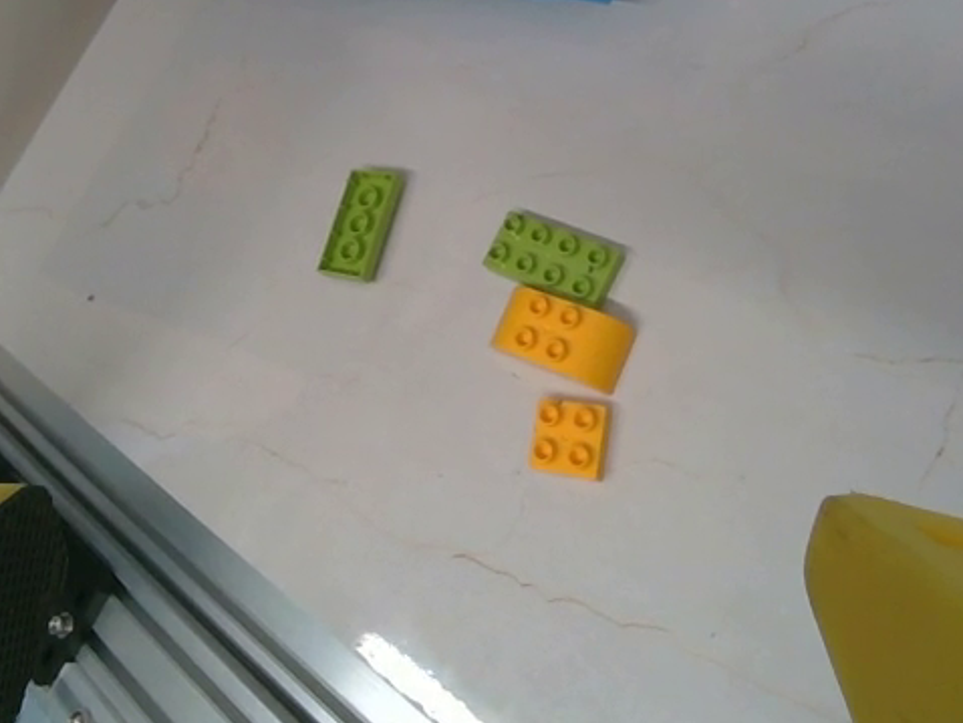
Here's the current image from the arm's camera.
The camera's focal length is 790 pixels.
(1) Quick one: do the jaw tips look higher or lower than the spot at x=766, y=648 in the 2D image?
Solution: higher
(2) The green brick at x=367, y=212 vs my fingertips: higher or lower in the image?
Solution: higher
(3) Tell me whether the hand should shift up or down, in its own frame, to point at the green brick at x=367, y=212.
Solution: down
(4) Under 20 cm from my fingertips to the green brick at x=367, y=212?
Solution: no
